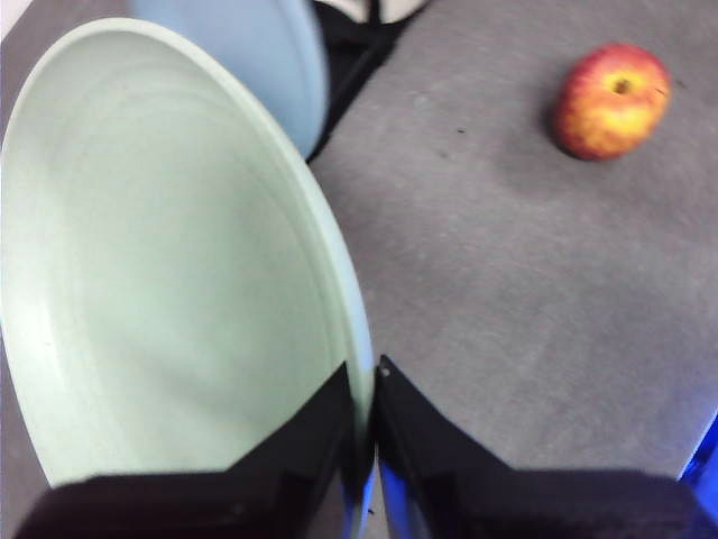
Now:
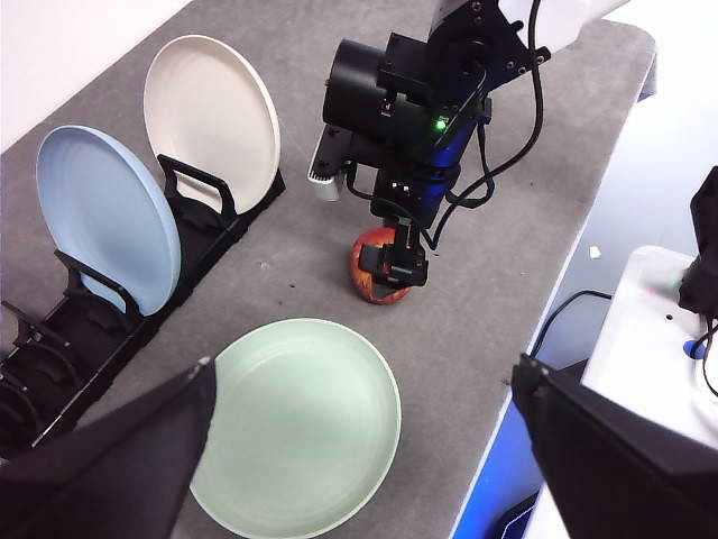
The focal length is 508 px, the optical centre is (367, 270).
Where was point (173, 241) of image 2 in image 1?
[316, 77]
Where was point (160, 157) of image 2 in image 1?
out of view
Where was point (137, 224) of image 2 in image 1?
[261, 47]
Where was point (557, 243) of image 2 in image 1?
out of view
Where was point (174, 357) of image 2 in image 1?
hidden
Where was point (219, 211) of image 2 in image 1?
[358, 20]
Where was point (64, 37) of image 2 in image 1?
out of view
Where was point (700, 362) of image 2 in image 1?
out of view
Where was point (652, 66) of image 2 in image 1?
out of view
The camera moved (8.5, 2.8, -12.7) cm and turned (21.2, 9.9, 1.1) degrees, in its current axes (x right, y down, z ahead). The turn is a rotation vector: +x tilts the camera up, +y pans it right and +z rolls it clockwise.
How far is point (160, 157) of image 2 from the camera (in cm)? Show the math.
Same point in image 1: out of view, so can't triangulate
Estimated depth ≈ 60.6 cm
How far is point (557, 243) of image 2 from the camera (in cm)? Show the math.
Same point in image 1: out of view, so can't triangulate
Estimated depth ≈ 56.7 cm
